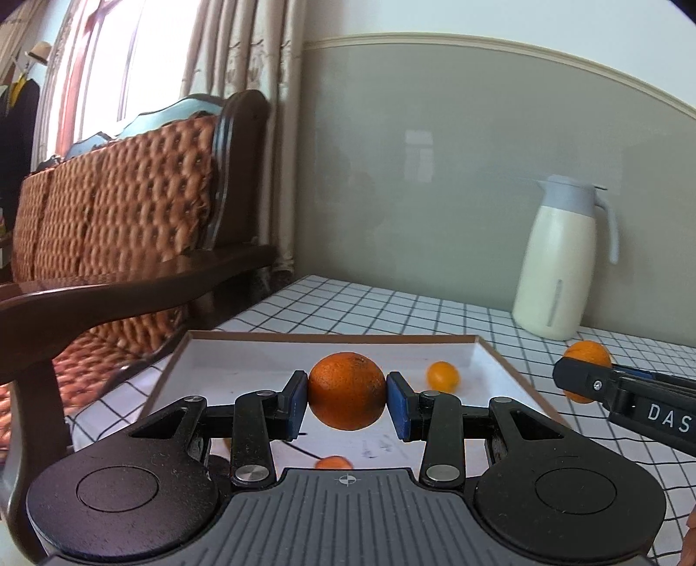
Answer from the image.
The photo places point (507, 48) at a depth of 18 inches.
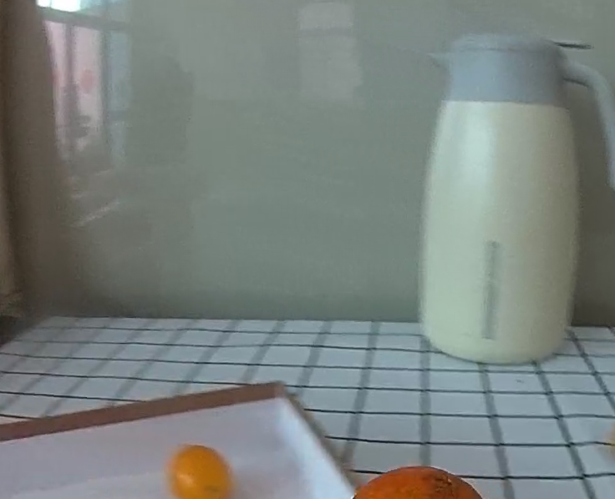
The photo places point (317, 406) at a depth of 17 inches.
